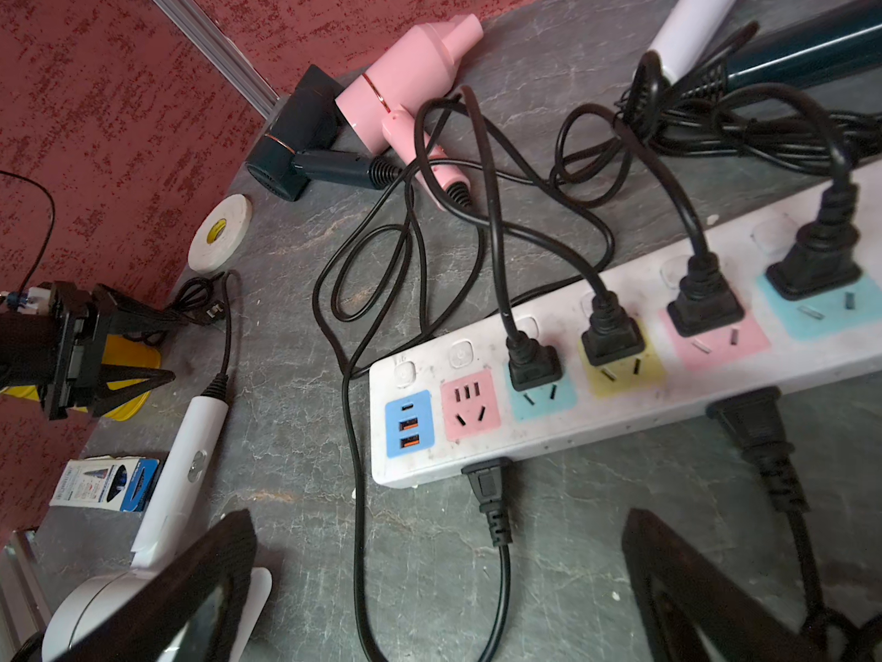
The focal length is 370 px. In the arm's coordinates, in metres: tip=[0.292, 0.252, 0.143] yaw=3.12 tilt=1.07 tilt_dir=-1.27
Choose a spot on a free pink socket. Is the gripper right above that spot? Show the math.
Free pink socket: at (468, 394)
Going straight down, the gripper lands at: (564, 547)
Offset right in the image ≈ -0.037 m
Offset up in the image ≈ 0.073 m
Image right, in the arm's axes = (cos(yaw), sin(yaw)) = (cos(3.12), sin(3.12)) = (-1.000, 0.022)
Image up, in the arm's axes = (-sin(yaw), cos(yaw)) = (-0.022, -1.000)
Move = offset right · image right + offset up · image up = -0.037 · (-1.000, 0.022) + 0.073 · (-0.022, -1.000) = (0.035, -0.074) m
New position = tip + move = (0.292, 0.252) + (0.035, -0.074) = (0.327, 0.178) m
Length of the move = √(0.035² + (-0.074)²) = 0.082 m
Lined up (within 0.02 m)? 0.082 ≥ 0.02, so no
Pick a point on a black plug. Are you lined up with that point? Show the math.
Black plug: at (817, 267)
Going straight down, the gripper lands at: (564, 547)
Offset right in the image ≈ 0.126 m
Offset up in the image ≈ 0.092 m
Image right, in the arm's axes = (cos(yaw), sin(yaw)) = (cos(3.12), sin(3.12)) = (-1.000, 0.022)
Image up, in the arm's axes = (-sin(yaw), cos(yaw)) = (-0.022, -1.000)
Move = offset right · image right + offset up · image up = 0.126 · (-1.000, 0.022) + 0.092 · (-0.022, -1.000) = (-0.128, -0.089) m
New position = tip + move = (0.292, 0.252) + (-0.128, -0.089) = (0.164, 0.163) m
Length of the move = √((-0.128)² + (-0.089)²) = 0.156 m
Lined up (within 0.02 m)? 0.156 ≥ 0.02, so no
